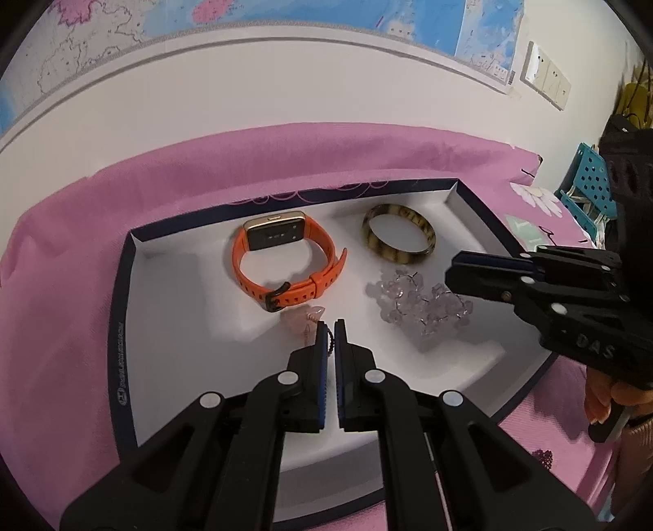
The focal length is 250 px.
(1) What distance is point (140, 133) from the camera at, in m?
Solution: 0.169 meters or so.
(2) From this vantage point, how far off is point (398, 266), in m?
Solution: 0.179 meters from the camera.
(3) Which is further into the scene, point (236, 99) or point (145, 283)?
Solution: Point (236, 99) lies farther out.
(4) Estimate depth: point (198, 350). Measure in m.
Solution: I'd say 0.124 meters.
